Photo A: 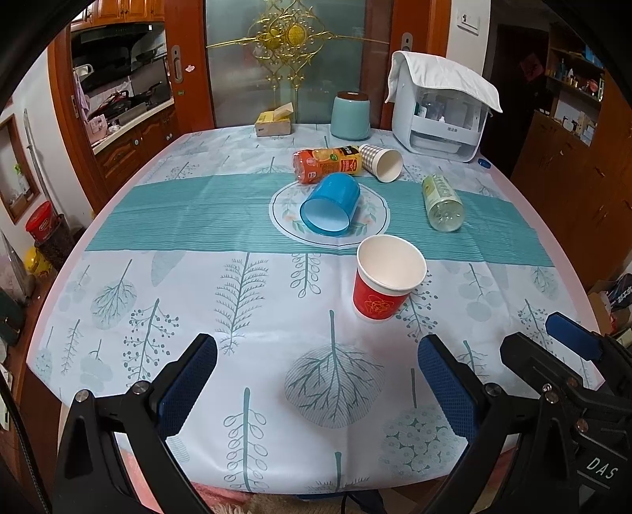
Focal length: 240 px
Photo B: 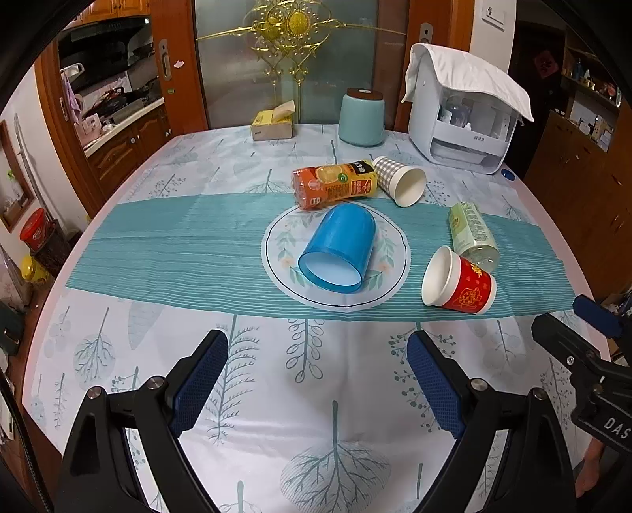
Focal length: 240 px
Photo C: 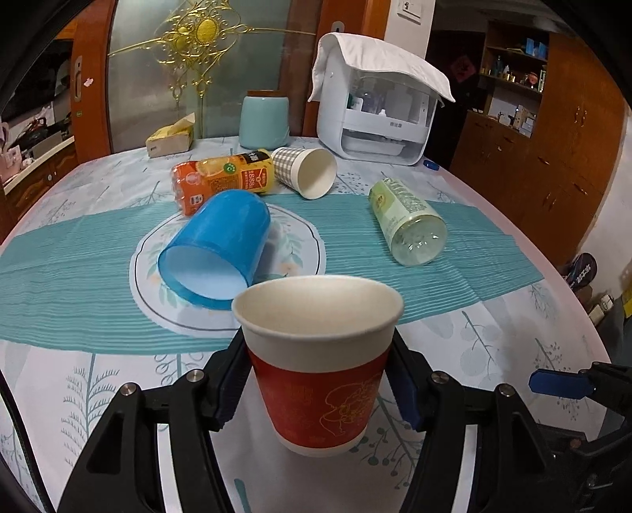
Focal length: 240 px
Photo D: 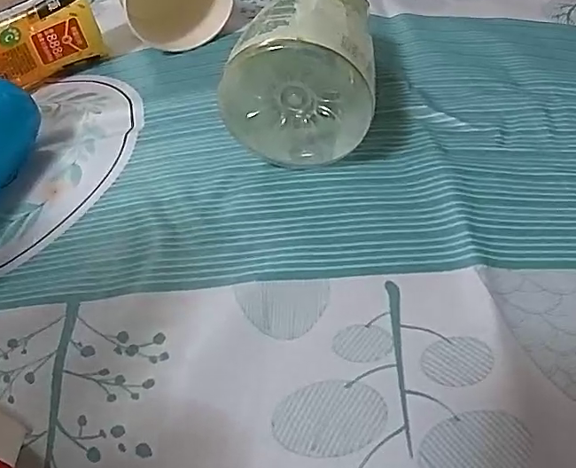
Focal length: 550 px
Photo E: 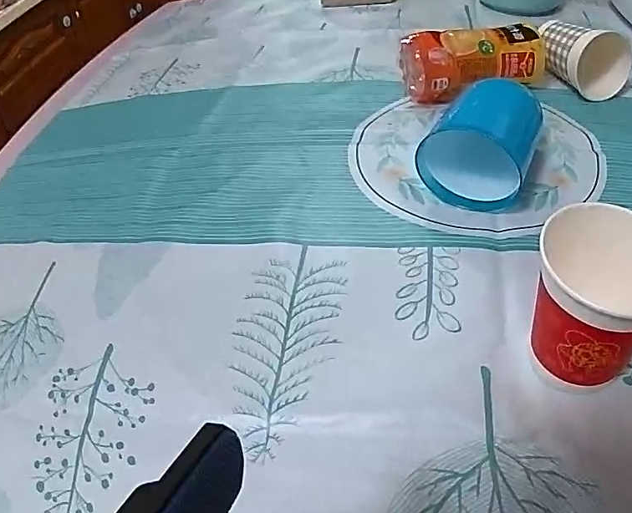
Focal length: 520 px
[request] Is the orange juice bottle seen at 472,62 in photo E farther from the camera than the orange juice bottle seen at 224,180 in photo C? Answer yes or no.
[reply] Yes
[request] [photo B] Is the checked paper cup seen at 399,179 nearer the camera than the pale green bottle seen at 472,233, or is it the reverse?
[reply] The pale green bottle
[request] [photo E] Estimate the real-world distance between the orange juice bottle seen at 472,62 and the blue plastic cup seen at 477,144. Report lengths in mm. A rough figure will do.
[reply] 150mm
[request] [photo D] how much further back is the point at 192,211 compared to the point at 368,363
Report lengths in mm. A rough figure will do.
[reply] 63mm
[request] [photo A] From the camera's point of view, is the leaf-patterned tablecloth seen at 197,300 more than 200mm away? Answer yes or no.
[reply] Yes
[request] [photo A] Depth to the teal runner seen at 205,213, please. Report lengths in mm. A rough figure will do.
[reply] 386mm
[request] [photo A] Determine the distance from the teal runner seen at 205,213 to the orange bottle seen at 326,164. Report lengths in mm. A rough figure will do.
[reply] 233mm
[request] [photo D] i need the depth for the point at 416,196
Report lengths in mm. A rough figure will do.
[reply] 228mm
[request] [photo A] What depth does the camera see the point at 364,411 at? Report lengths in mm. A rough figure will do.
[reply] 200mm
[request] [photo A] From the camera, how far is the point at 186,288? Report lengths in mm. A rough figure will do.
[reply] 285mm
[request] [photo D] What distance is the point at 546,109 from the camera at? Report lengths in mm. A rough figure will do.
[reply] 264mm
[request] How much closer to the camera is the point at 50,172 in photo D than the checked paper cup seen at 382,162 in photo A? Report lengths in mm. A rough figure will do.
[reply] 156mm
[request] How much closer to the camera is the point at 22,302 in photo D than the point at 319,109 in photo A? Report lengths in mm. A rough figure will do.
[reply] 499mm
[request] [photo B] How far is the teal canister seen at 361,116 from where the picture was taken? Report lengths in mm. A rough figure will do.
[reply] 467mm
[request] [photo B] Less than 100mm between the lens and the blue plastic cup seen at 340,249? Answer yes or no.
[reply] No
